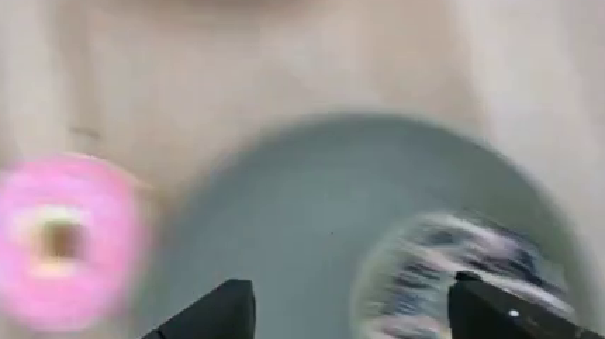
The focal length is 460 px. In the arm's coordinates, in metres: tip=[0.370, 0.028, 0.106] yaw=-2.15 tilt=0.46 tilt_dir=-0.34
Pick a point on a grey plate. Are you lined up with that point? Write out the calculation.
Grey plate: at (284, 221)
Where the gripper would land: (358, 271)
Offset right in the picture ≈ -0.035 m
Offset up in the picture ≈ 0.024 m
Picture right, in the arm's axes = (cos(yaw), sin(yaw)) = (cos(-2.15), sin(-2.15)) = (-0.547, -0.837)
Picture up, in the arm's axes = (-sin(yaw), cos(yaw)) = (0.837, -0.547)
Move = offset right · picture right + offset up · picture up = -0.035 · (-0.547, -0.837) + 0.024 · (0.837, -0.547) = (0.039, 0.016) m
Target = tip + move = (0.370, 0.028) + (0.039, 0.016) = (0.409, 0.044) m
Distance to move = √(0.039² + 0.016²) = 0.042 m
Lined up (within 0.02 m)? 0.042 ≥ 0.02, so no
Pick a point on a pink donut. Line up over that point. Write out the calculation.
Pink donut: at (59, 231)
Where the gripper would land: (358, 271)
Offset right in the picture ≈ -0.134 m
Offset up in the picture ≈ 0.019 m
Picture right, in the arm's axes = (cos(yaw), sin(yaw)) = (cos(-2.15), sin(-2.15)) = (-0.547, -0.837)
Picture up, in the arm's axes = (-sin(yaw), cos(yaw)) = (0.837, -0.547)
Move = offset right · picture right + offset up · picture up = -0.134 · (-0.547, -0.837) + 0.019 · (0.837, -0.547) = (0.089, 0.102) m
Target = tip + move = (0.370, 0.028) + (0.089, 0.102) = (0.459, 0.130) m
Distance to move = √(0.089² + 0.102²) = 0.135 m
Lined up before moving (within 0.02 m)? 0.135 ≥ 0.02, so no
